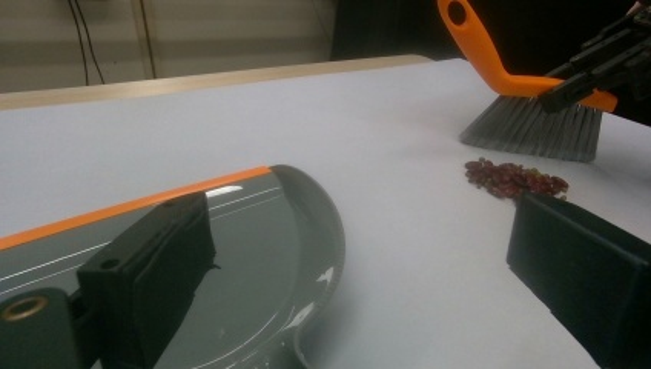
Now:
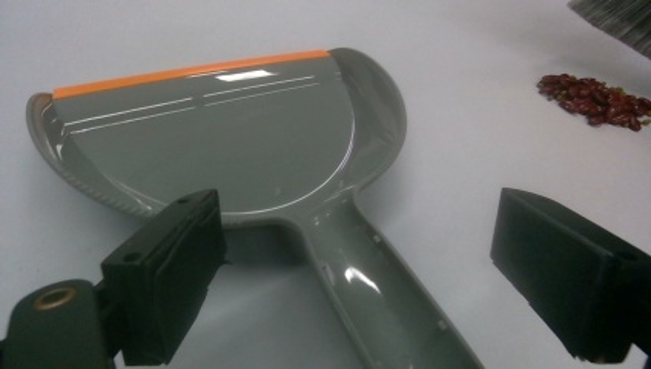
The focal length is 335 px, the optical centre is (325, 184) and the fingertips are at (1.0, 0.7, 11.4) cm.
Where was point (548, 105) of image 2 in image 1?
[479, 193]
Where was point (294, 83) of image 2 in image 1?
[244, 202]
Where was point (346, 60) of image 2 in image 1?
[285, 176]
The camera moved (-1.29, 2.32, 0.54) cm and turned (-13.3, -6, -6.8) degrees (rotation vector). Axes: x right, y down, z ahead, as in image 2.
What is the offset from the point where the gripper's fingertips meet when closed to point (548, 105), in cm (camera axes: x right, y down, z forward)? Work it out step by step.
Match in image 1: (479, 193)
Lens distortion: small
With the camera's turn undone = (479, 193) rotated by (13.3, 6, 6.8) degrees = (529, 135)
Shift in y = 135 - 105 = 30 px
Pixels from centre = 135 - 184 = -49 px
Depth = (focal length · move down - pixels from centre · move ahead) / shift = (335 · 2.32 - (-49) · 0.54) / 30 = (777.2 - (-26.46)) / 30 = 803.66 / 30 = 26.8 cm
Right of the camera ≈ 18.1 cm
Down from the camera ≈ -6.4 cm
From the fingertips = (right, down, depth) - fingertips = (18.1, -6.4, 26.8) - (1.0, 0.7, 11.4) = (17.1, -7.1, 15.4) cm
Between the fingers? no
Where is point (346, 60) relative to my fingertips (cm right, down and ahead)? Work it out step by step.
Match in image 1: (285, 176)
Lens distortion: small
With the camera's turn undone = (285, 176) rotated by (13.3, 6, 6.8) degrees = (326, 94)
Shift in y = 94 - 60 = 34 px
Pixels from centre = 94 - 184 = -90 px
Depth = (focal length · move down - pixels from centre · move ahead) / shift = (335 · 2.32 - (-90) · 0.54) / 34 = (777.2 - (-48.6)) / 34 = 825.8 / 34 = 24.3 cm
Right of the camera = (x - centre x) · depth / focal length = (346 - 325) · 24.3 / 335 = 1.5 cm
Down from the camera = (y - centre y) · depth / focal length = (60 - 184) · 24.3 / 335 = -9.0 cm
From the fingertips = (right, down, depth) - fingertips = (1.5, -9.0, 24.3) - (1.0, 0.7, 11.4) = (0.5, -9.7, 12.9) cm
Between the fingers? no
